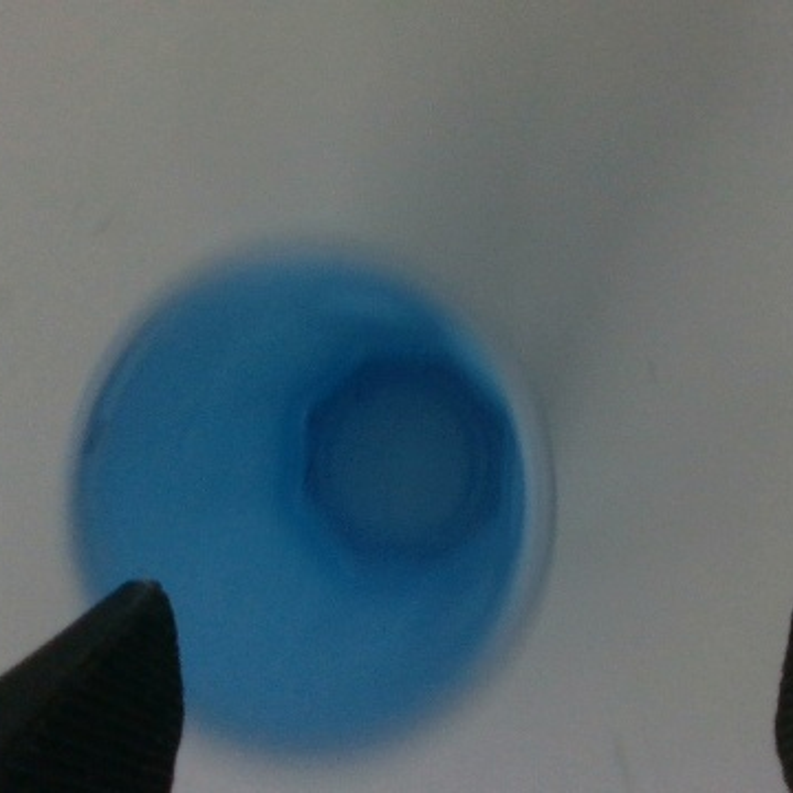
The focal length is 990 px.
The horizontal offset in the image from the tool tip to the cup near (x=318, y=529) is 0.029 m left.
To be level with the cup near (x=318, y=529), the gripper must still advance 0.095 m.
